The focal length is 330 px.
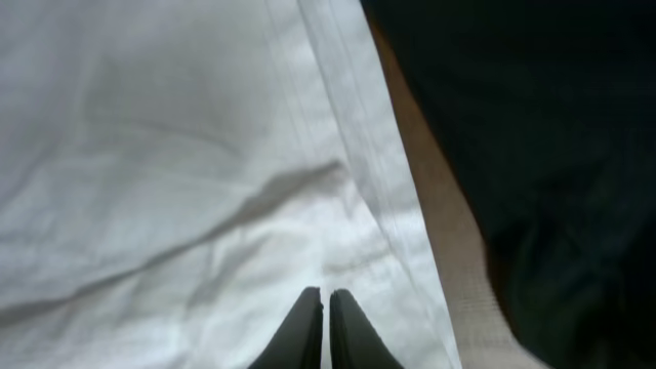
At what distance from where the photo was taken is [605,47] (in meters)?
0.14

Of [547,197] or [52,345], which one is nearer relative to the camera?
[547,197]

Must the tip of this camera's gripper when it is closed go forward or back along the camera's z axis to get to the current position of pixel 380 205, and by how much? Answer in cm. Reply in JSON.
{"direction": "forward", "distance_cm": 7.3}

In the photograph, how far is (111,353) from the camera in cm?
18.6

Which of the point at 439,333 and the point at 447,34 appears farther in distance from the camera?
the point at 439,333

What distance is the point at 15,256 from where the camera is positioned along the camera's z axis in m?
0.18

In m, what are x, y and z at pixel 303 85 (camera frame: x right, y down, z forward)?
(-0.010, -0.048, 0.164)

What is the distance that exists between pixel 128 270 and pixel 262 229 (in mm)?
79

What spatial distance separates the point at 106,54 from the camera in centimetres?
16.9

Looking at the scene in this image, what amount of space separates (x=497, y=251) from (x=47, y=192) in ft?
0.78

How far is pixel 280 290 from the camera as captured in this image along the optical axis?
6.90 inches

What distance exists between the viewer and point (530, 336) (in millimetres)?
162

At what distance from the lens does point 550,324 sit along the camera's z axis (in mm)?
160

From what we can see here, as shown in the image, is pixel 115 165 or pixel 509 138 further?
pixel 115 165

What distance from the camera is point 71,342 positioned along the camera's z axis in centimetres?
18.7

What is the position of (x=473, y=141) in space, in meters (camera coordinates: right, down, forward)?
(0.070, -0.020, 0.157)

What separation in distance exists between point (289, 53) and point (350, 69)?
3.1 cm

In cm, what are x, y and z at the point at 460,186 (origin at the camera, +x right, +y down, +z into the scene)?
(6.7, 0.1, 16.3)

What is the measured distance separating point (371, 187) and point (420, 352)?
0.09 meters

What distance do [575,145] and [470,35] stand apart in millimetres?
69

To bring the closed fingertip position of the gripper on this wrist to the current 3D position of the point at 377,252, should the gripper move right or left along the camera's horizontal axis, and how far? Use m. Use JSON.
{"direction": "right", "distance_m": 0.027}

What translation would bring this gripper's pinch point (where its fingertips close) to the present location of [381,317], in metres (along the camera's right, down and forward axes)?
(0.030, 0.035, 0.078)

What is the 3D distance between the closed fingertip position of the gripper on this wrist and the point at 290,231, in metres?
0.08

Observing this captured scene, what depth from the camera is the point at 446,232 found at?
166mm

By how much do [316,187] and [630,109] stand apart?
146 millimetres
